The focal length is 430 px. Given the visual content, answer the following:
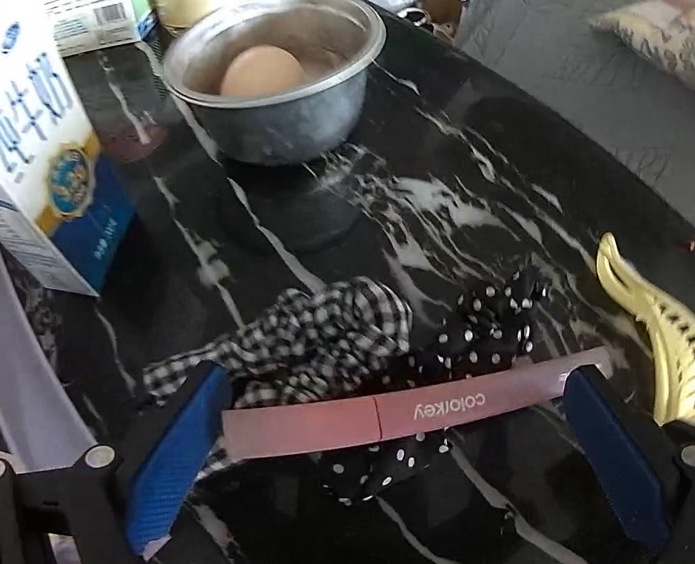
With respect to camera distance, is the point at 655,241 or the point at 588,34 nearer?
the point at 655,241

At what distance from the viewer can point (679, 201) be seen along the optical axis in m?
0.289

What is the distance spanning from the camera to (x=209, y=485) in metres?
0.133

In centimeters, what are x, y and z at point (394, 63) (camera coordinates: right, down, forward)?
(2.7, -13.5, 24.1)

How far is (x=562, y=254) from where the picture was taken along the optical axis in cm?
17.4

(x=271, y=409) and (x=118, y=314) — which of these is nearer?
(x=271, y=409)

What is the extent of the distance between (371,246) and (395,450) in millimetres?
87

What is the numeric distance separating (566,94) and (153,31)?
0.365 m

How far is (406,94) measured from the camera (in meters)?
0.225

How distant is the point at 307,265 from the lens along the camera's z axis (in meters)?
0.174

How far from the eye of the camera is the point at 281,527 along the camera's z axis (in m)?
0.126

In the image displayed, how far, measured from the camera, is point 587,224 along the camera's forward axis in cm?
18.1

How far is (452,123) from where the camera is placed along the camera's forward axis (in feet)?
0.700

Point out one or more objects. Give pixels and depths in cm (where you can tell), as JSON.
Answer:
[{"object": "milk carton", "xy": [17, 149]}, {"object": "checked scrunchie", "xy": [325, 331], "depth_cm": 13.1}, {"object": "black marble table", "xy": [465, 205], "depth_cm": 18.7}, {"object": "long pink cosmetic box", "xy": [395, 411], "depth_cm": 10.9}, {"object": "dotted scrunchie", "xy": [486, 331], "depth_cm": 13.5}, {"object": "steel bowl", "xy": [325, 100], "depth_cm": 15.7}]

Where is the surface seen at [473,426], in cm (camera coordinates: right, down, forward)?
(4.3, 5.2, 14.2)

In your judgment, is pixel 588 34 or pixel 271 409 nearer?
pixel 271 409

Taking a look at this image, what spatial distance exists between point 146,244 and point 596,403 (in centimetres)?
18.1

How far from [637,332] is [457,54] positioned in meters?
0.205
